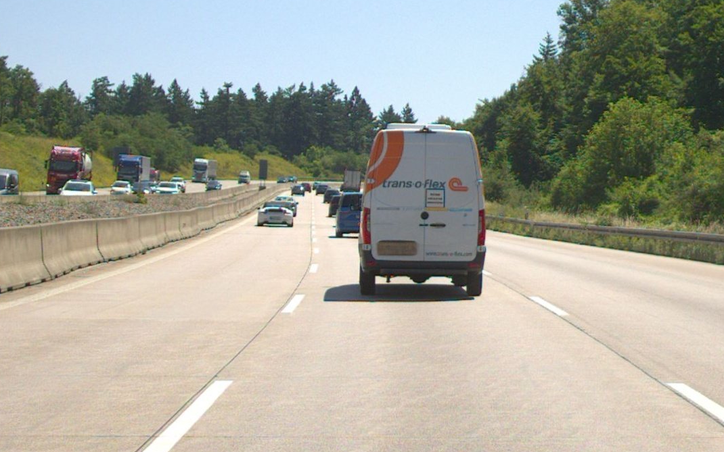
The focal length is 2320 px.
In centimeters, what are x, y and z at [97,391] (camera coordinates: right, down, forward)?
(-208, 130, 1836)

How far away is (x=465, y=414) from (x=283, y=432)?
1833 mm

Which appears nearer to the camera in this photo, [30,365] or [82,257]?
[30,365]

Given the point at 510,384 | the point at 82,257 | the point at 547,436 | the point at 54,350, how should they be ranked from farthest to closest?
the point at 82,257
the point at 54,350
the point at 510,384
the point at 547,436

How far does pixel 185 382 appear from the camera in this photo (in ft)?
63.8

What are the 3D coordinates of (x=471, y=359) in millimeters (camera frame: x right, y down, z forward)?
(1050, 1278, 22289)

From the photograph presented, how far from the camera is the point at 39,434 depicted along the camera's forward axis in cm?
1504

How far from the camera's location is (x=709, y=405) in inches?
685

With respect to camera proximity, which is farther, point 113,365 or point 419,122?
point 419,122

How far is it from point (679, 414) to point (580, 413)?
0.72 m

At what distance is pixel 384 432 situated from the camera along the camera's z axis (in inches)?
605

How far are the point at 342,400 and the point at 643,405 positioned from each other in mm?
2291

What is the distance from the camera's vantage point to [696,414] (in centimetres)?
1664

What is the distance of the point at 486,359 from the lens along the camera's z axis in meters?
22.3

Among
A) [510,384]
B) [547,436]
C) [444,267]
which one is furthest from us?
[444,267]

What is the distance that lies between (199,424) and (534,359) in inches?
271

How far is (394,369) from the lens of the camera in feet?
67.4

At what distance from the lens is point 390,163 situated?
3451cm

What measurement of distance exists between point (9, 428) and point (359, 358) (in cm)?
733

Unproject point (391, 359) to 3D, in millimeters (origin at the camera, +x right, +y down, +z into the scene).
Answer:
(282, 1270, 22283)

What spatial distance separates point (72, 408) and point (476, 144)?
1833 centimetres

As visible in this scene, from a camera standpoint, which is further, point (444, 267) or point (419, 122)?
point (419, 122)

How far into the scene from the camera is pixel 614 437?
1505cm
